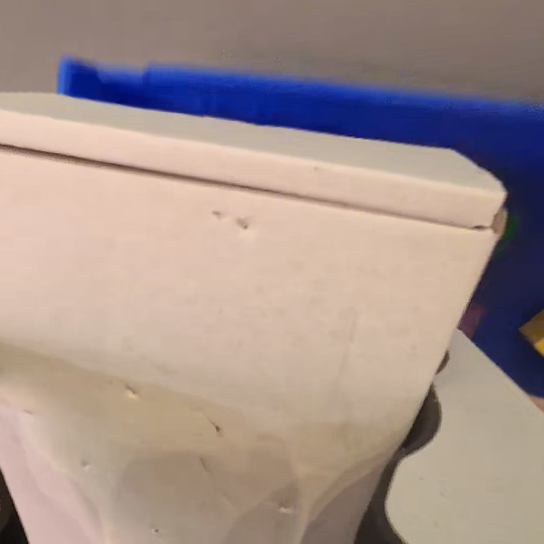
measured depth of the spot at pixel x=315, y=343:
9 cm
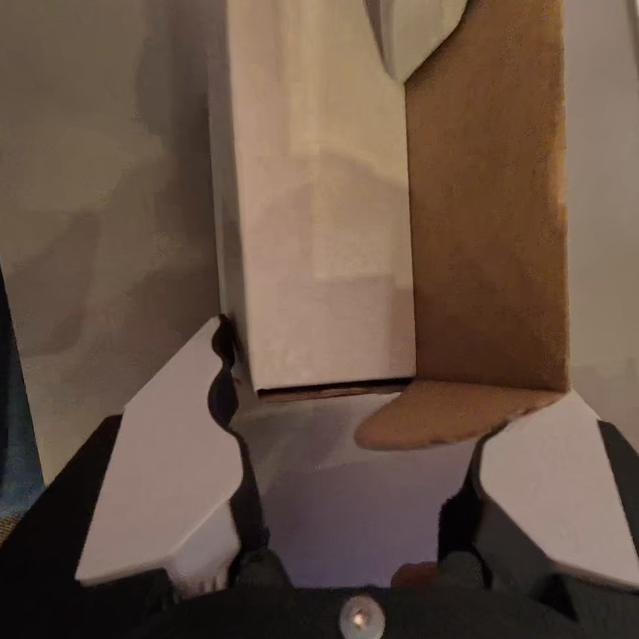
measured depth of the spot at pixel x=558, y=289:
8 cm
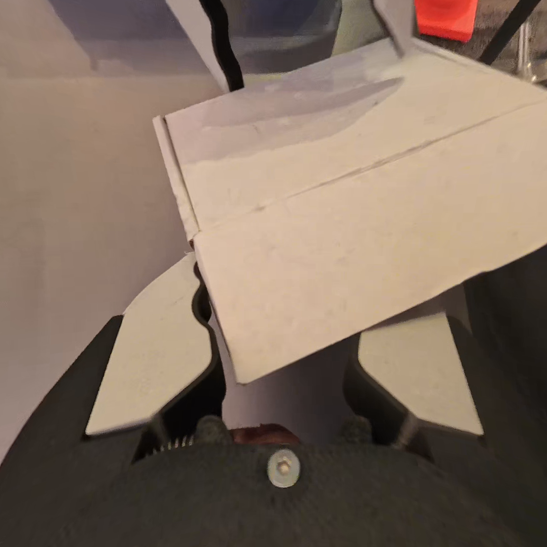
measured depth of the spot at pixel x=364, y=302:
8 cm
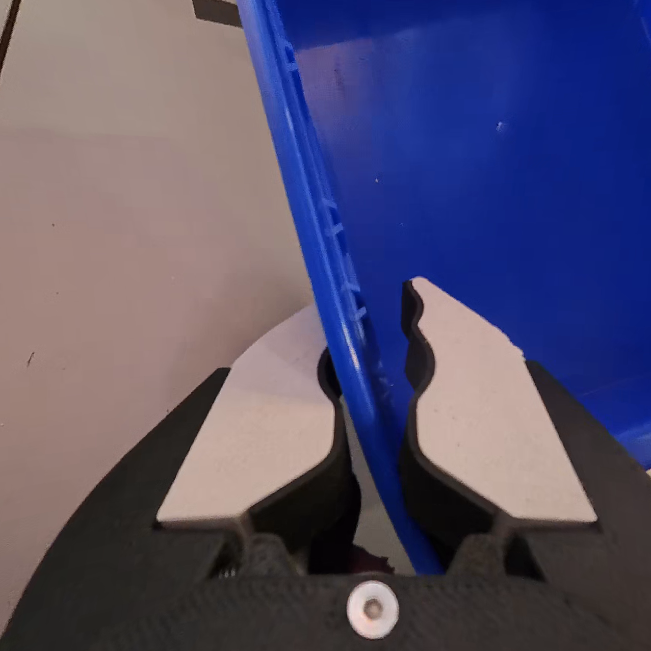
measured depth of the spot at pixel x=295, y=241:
33 cm
